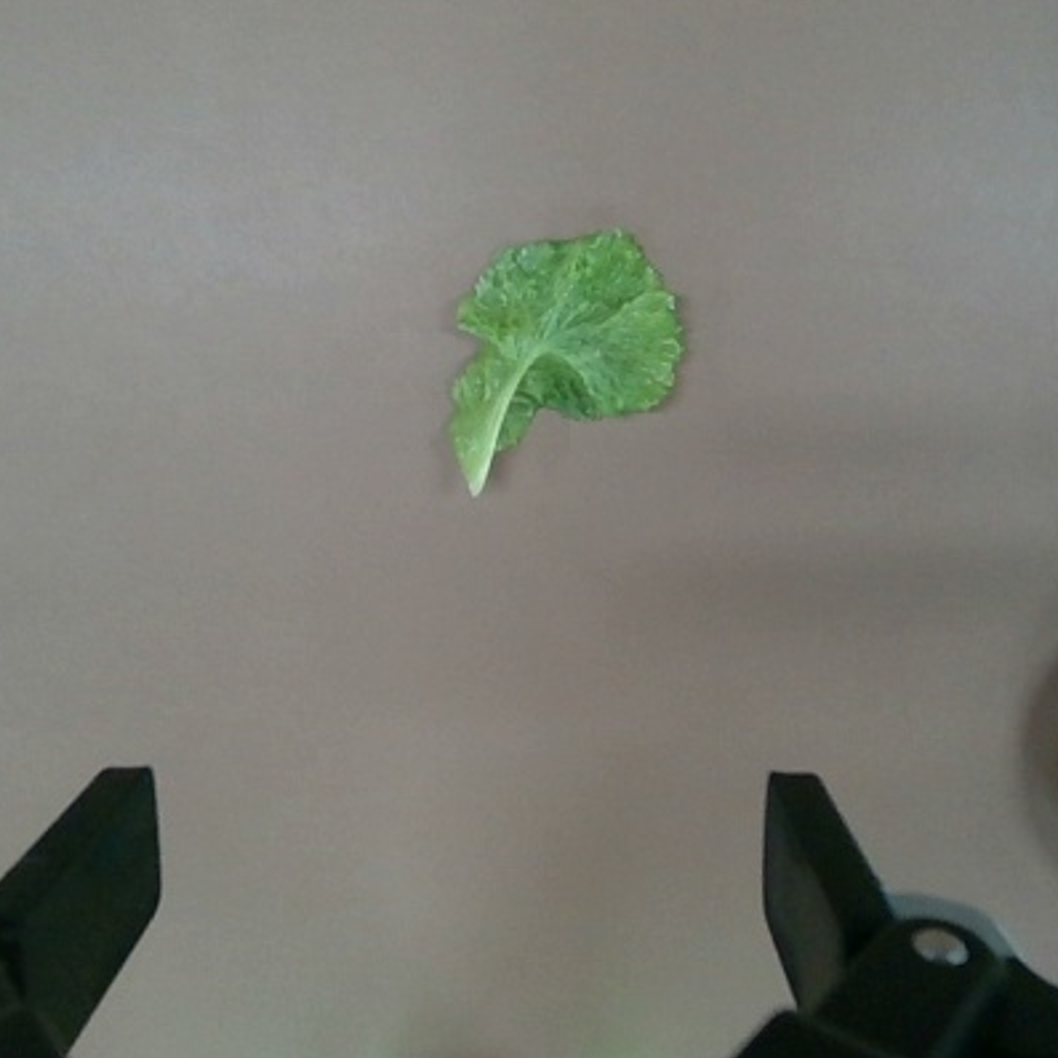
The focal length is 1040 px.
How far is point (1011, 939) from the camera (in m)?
0.666
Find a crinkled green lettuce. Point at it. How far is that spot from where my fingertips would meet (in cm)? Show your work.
Where the fingertips would meet: at (460, 831), depth ≈ 16.4 cm
Crinkled green lettuce: at (574, 315), depth ≈ 60.7 cm
Forward = object depth − fingertip depth = 60.7 − 16.4 = 44.3 cm
Right of the fingertips ≈ 3.9 cm
Down from the fingertips ≈ -13.5 cm
Total distance = √(forward² + right² + down²) = √(44.3² + 3.9² + (-13.5)²) = 46.5 cm
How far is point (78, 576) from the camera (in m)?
0.649
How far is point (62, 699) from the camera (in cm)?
66.0
